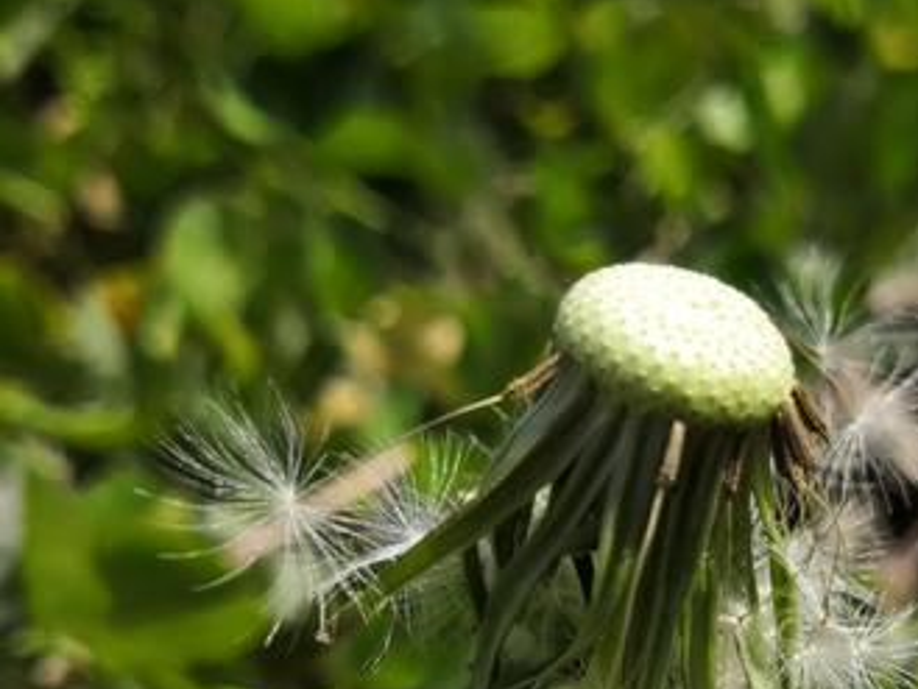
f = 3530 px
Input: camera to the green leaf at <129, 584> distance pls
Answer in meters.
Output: 0.273 meters
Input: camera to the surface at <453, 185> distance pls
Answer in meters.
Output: 0.357 meters
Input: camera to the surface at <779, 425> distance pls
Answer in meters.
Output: 0.227 meters
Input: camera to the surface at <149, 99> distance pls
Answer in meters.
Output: 0.358 meters
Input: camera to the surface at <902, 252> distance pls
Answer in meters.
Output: 0.364 meters
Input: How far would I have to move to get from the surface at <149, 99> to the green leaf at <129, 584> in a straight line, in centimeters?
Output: 9.7 centimeters
